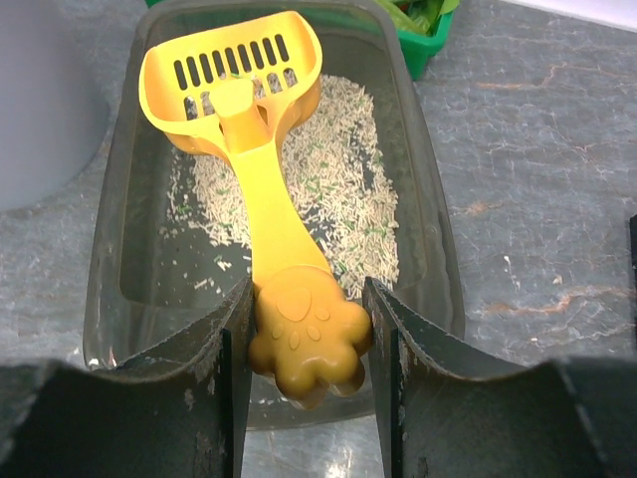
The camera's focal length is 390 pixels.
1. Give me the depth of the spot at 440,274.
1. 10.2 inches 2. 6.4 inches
1
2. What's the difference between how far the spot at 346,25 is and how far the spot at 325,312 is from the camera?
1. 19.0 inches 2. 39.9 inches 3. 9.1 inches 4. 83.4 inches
3
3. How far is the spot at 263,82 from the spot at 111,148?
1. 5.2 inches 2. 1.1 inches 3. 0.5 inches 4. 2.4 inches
1
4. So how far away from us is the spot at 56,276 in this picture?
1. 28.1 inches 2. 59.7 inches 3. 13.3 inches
3
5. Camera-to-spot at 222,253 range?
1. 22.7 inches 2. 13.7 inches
2
